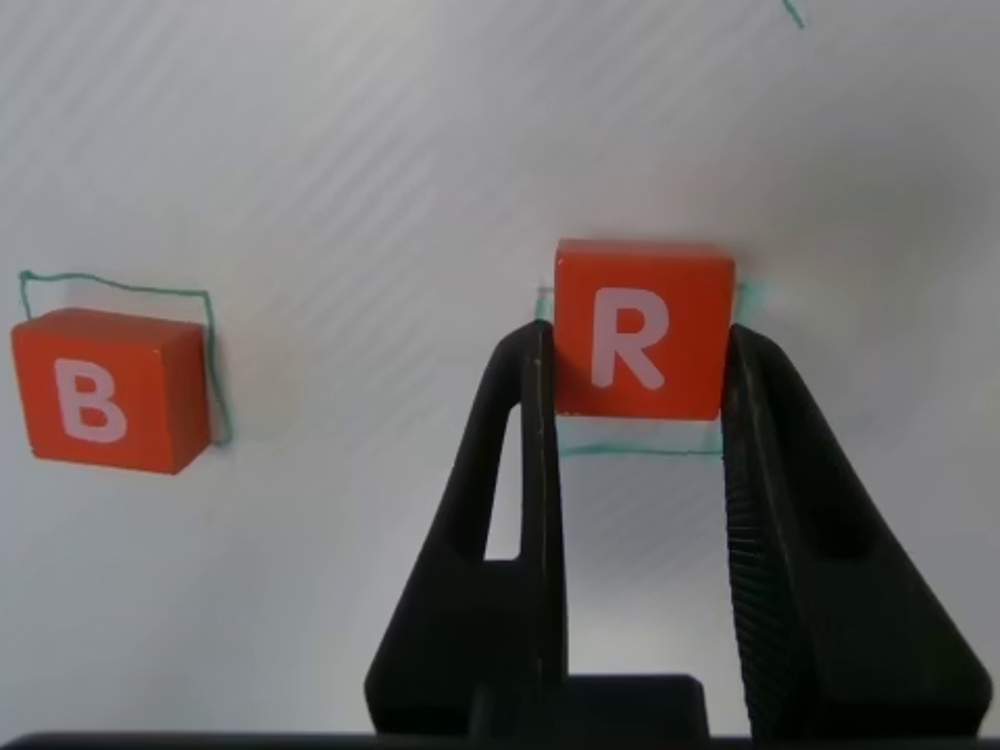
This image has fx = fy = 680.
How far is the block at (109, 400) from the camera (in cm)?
14.2
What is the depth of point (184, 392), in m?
0.140
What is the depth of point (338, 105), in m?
0.127
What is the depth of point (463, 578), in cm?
7.9
